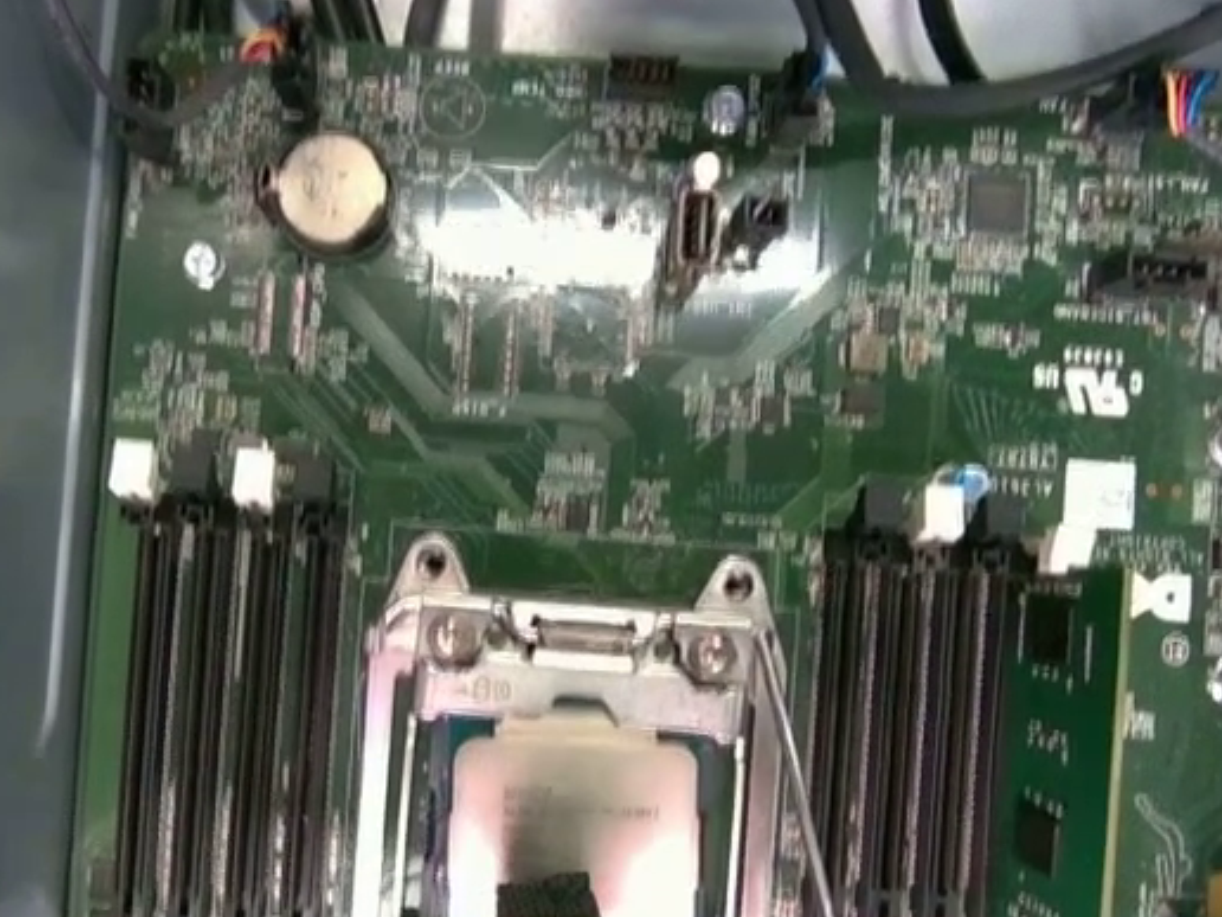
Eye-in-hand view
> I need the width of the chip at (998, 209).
Approximately 11 mm.
